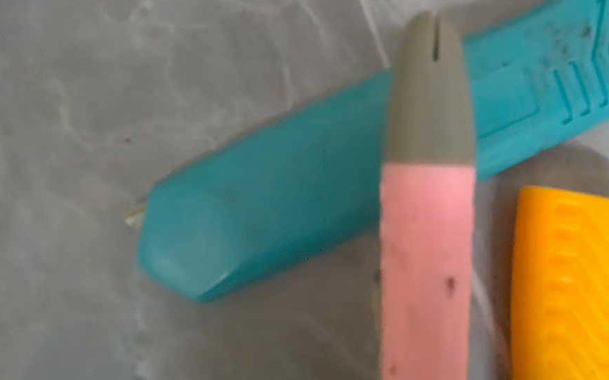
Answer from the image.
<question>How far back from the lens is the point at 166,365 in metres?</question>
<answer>0.10 m</answer>
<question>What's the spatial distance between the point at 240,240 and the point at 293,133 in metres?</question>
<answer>0.02 m</answer>
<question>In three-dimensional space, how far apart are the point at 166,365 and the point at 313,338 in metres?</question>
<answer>0.03 m</answer>
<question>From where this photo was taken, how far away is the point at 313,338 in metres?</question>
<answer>0.10 m</answer>
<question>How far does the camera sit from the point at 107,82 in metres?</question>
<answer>0.10 m</answer>
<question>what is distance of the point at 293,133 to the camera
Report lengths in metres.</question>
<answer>0.09 m</answer>
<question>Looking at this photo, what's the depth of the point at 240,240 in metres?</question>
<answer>0.09 m</answer>
